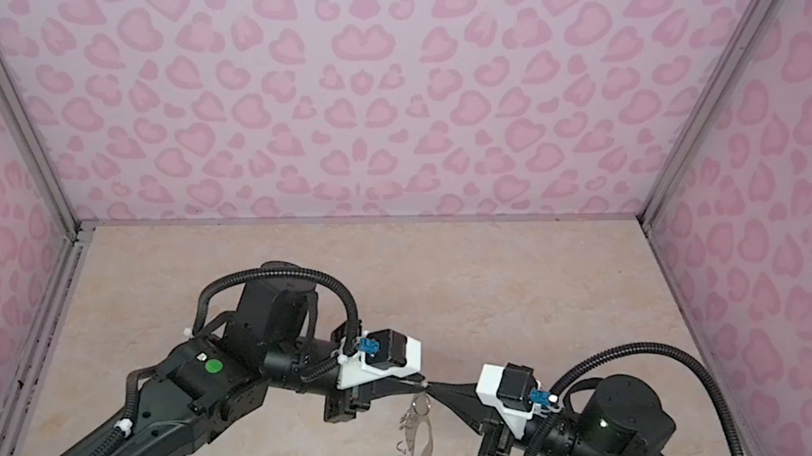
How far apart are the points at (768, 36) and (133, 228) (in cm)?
114.3
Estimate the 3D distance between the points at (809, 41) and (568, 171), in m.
0.407
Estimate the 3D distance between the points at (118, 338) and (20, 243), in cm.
26.1
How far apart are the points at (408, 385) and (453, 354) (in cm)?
41.3
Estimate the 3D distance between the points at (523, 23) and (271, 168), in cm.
50.4
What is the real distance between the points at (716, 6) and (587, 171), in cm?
33.9
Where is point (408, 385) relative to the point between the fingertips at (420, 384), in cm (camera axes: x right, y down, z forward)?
-1.6, -0.3, -2.3
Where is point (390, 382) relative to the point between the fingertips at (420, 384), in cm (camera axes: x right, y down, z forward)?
-3.8, -0.9, -4.0
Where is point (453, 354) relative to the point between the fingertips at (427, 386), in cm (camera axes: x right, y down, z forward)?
10.3, 1.3, 36.0
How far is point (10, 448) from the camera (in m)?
0.951
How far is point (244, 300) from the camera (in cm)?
56.2
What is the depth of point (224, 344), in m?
0.585
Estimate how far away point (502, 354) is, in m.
1.033
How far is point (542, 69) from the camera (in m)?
1.011
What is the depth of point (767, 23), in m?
0.910
